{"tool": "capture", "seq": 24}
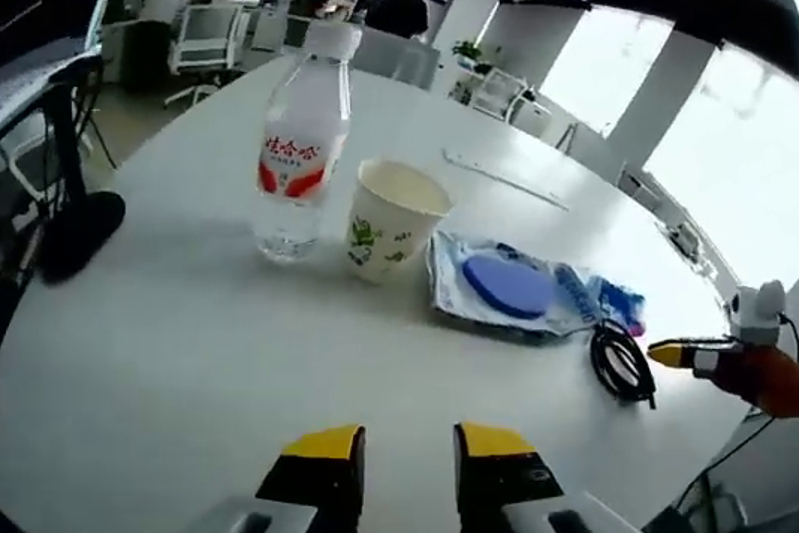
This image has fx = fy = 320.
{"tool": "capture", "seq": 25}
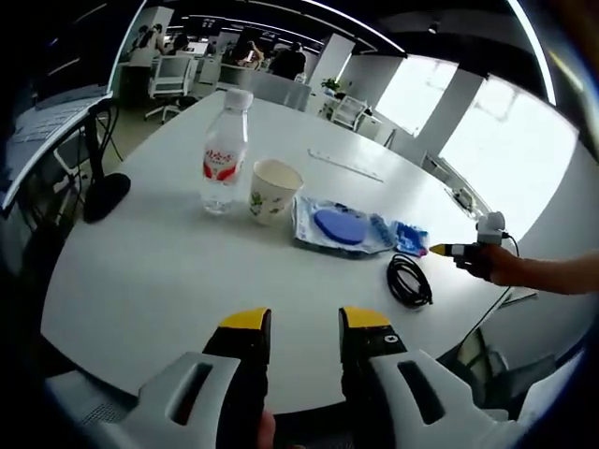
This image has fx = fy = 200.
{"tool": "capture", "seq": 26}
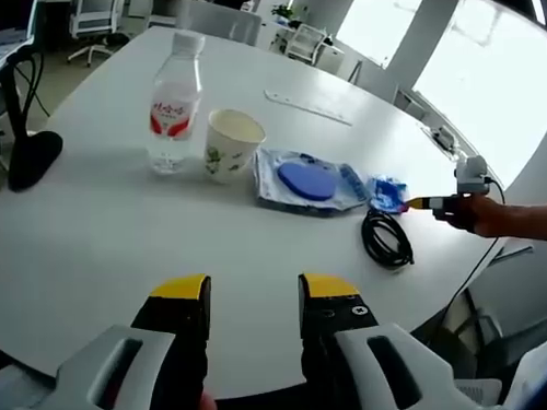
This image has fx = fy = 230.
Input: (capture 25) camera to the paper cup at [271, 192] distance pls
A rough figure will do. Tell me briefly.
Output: Estimated at 10 in.
